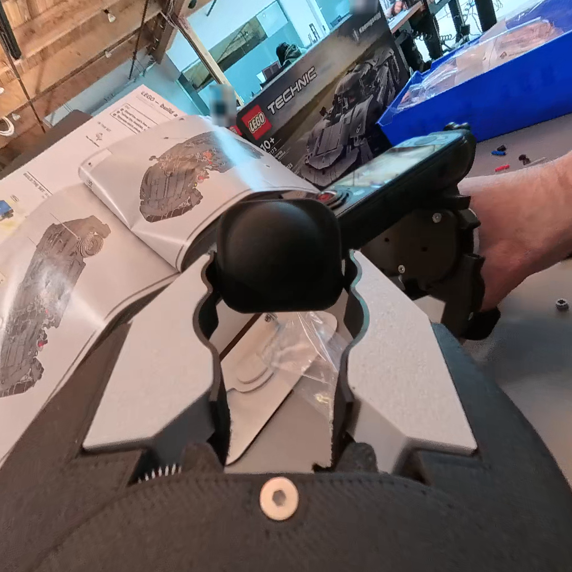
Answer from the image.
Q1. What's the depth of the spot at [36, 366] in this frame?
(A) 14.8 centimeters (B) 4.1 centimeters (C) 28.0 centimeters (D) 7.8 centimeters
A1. (C)

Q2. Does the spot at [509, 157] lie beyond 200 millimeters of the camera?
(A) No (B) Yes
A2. (B)

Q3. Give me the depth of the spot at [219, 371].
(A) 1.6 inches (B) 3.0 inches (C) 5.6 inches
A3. (B)

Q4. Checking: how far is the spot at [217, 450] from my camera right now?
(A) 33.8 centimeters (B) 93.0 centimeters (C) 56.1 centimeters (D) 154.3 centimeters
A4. (A)

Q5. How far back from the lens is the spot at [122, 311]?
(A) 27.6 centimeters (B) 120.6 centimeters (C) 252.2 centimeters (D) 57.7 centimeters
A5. (A)

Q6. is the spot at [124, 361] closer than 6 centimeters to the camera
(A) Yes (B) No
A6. (B)

